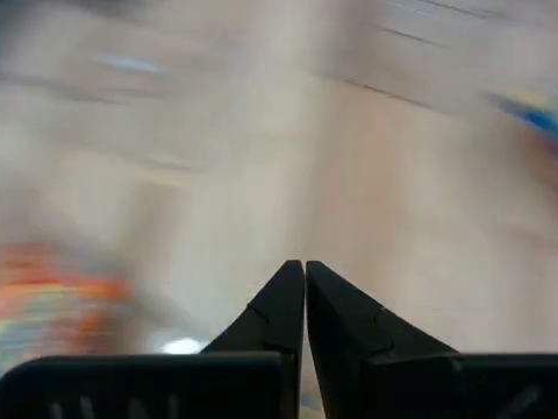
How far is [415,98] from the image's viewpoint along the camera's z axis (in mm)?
346

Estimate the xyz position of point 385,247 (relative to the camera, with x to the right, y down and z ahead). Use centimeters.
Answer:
(8.3, 3.0, 29.7)

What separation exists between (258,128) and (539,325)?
0.266m

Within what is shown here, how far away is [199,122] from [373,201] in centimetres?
17.0

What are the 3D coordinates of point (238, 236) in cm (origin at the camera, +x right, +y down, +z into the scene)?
(-3.4, 2.3, 31.4)

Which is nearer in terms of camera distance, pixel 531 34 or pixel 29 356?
pixel 29 356

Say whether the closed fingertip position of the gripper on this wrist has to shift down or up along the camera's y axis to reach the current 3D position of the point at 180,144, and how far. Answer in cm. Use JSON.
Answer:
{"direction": "up", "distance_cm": 7.8}

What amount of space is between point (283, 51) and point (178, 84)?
4.15 inches

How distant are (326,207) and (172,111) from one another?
0.166 metres

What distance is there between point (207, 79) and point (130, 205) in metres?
0.136

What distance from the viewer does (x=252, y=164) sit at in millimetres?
338

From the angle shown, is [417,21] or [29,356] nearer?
[29,356]

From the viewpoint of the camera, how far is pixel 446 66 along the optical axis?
36.6 centimetres

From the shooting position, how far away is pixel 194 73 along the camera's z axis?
1.161ft

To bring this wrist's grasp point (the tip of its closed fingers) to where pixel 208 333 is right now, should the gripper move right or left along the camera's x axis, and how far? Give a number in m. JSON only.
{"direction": "left", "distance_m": 0.059}

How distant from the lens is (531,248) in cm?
29.7

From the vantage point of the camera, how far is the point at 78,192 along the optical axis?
32.8 centimetres

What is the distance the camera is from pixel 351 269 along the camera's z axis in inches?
11.41

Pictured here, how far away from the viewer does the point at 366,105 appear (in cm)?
34.3

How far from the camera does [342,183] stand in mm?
318

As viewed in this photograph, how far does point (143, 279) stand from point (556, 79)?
0.423 meters

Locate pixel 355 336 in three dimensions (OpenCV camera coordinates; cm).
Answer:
(1.3, 2.2, 6.4)

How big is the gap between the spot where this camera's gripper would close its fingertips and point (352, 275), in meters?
0.187

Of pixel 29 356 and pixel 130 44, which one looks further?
pixel 130 44

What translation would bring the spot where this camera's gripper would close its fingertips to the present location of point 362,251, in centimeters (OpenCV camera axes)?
(5.8, 1.3, 18.6)
